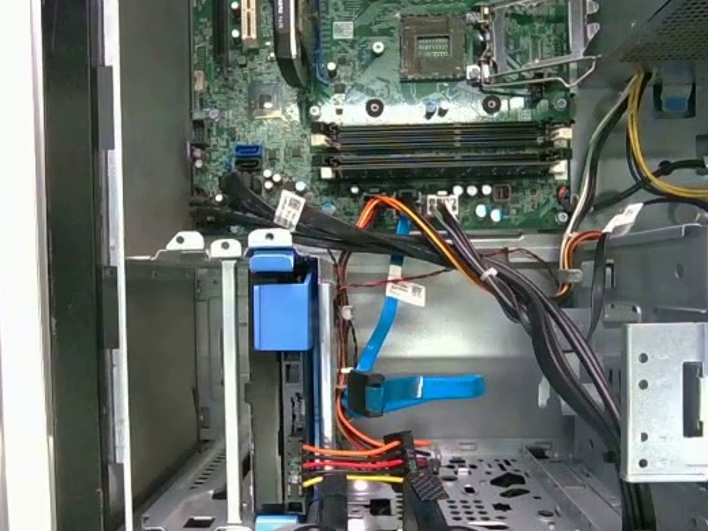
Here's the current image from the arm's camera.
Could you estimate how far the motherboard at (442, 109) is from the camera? about 35 centimetres
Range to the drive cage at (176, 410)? about 31 centimetres
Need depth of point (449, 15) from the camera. about 36 centimetres
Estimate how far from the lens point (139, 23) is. about 28 centimetres
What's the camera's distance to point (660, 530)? about 24 centimetres
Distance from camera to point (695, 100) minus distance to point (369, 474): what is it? about 15 centimetres
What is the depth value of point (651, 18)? about 27 centimetres
